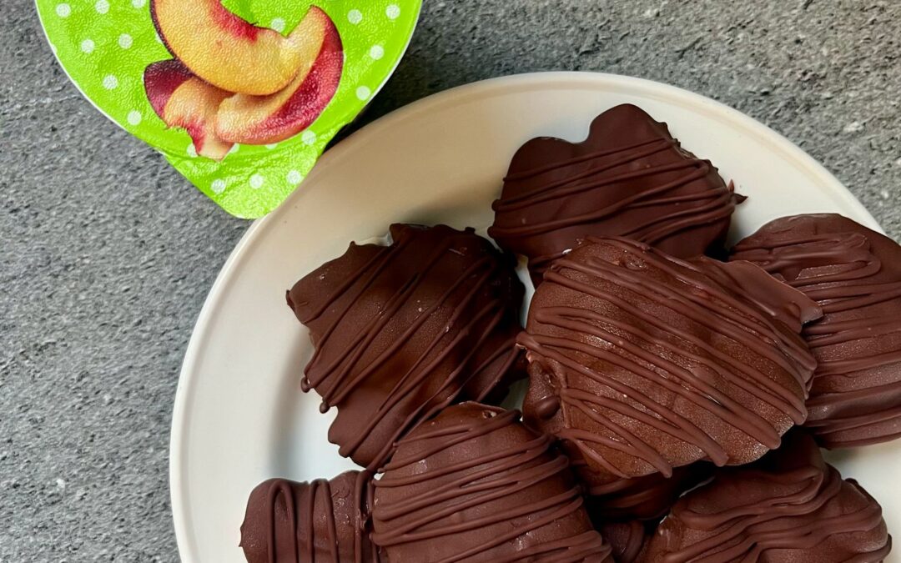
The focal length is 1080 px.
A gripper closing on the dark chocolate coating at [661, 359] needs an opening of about 7.2cm.
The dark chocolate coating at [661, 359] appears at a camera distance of 26.0cm.
